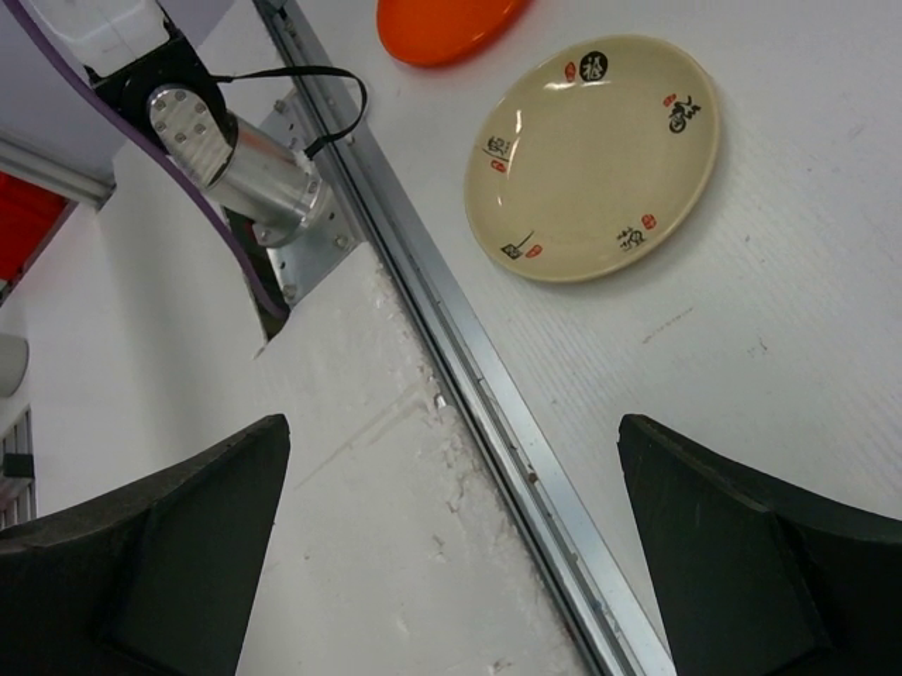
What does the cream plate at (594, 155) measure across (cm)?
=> 14.9 centimeters.
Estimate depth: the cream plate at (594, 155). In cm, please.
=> 32.3 centimeters.
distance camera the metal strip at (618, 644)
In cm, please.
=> 26.1 centimeters.
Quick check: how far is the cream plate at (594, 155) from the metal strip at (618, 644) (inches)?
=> 10.3 inches.
